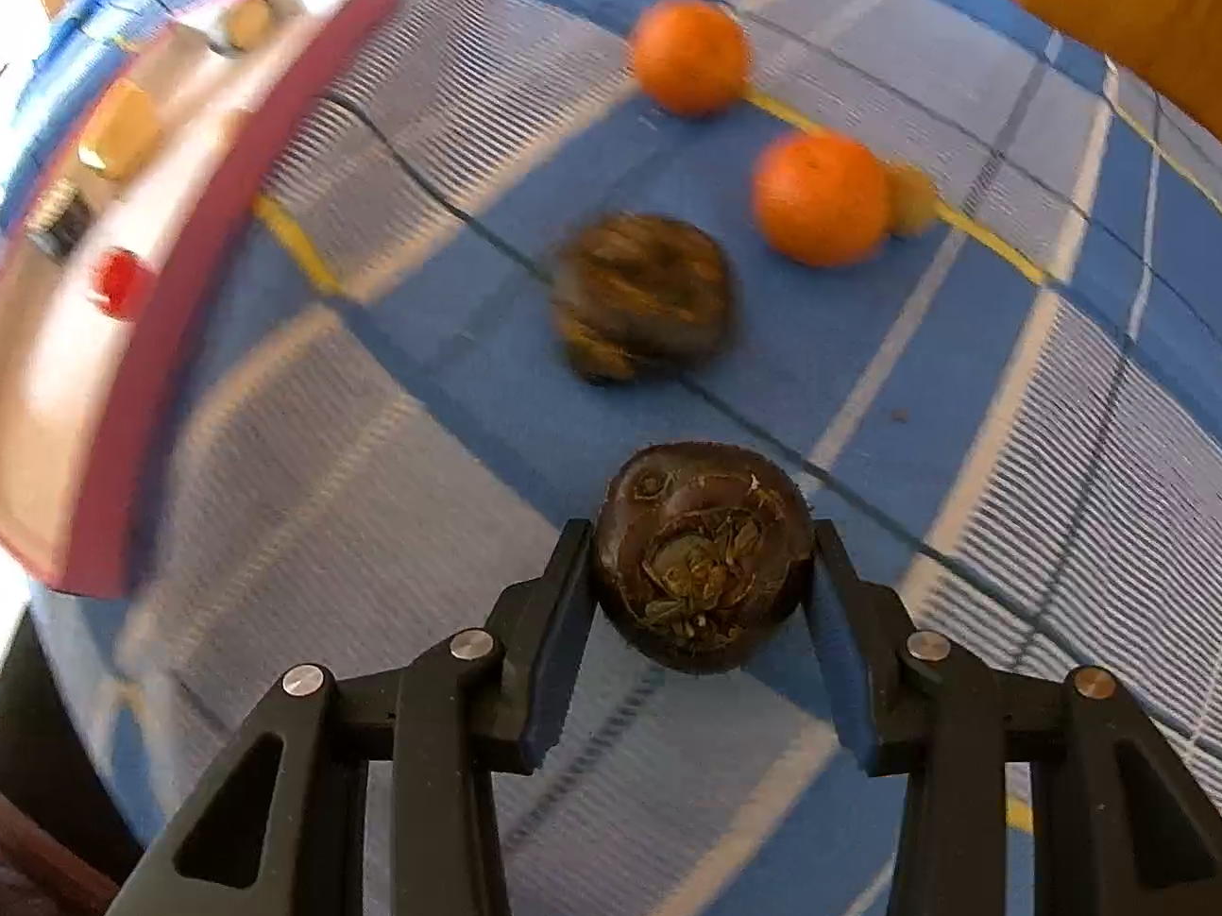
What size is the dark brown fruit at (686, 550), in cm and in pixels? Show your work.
True span ≈ 4.1 cm
Opposite edges: (597, 521), (805, 590)
Span in the image = √((805 - 597)² + (590 - 521)²) = 219 px
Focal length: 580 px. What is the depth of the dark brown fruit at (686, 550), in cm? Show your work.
Distance from the camera = focal length · true span / span in the image = 580 · 4.1 / 219 = 10.9 cm
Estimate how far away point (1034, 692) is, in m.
0.067
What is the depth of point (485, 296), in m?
0.156
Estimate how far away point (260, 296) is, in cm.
13.2
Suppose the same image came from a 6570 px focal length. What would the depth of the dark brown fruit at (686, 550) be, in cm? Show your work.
Distance from the camera = focal length · true span / span in the image = 6570 · 4.1 / 219 = 123.0 cm
